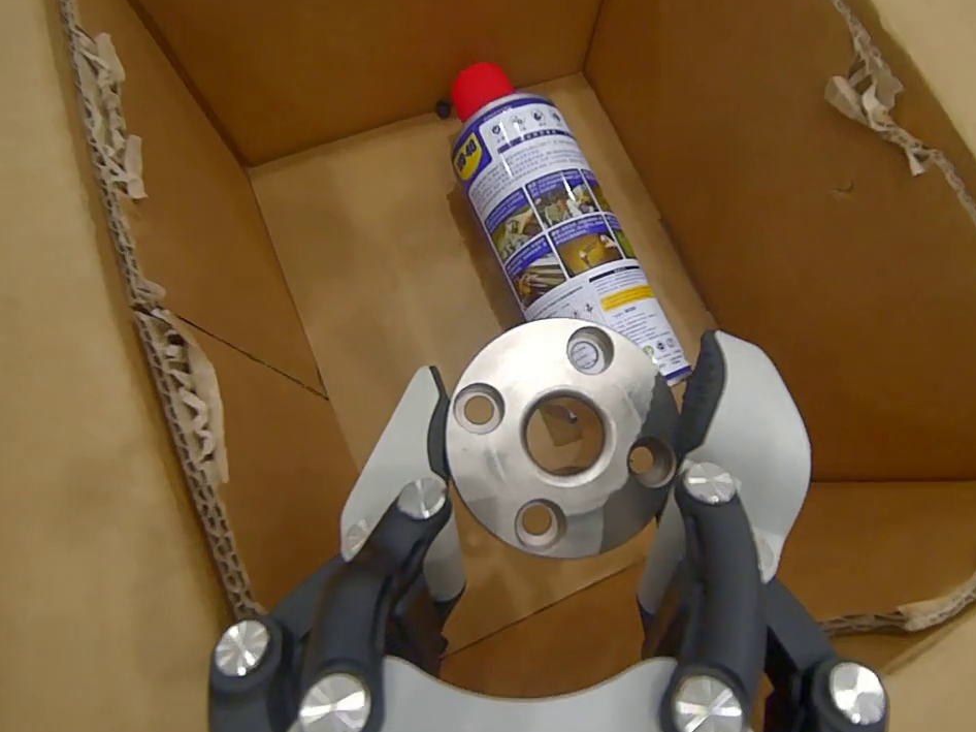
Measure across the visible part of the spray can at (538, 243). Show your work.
Actual size ≈ 5.9 cm
Endpoints: (498, 264), (610, 208)
Apparent size = sqrt((610 - 498)^2 + (264 - 208)^2) = 125 px
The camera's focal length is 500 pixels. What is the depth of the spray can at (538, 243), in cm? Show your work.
Distance = focal length * actual size / apparent size = 500 * 5.9 / 125 = 23.6 cm
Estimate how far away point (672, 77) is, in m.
0.24
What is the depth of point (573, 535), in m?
0.11
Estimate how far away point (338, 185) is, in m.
0.28
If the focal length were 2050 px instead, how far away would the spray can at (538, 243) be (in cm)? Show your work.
Distance = focal length * actual size / apparent size = 2050 * 5.9 / 125 = 96.8 cm
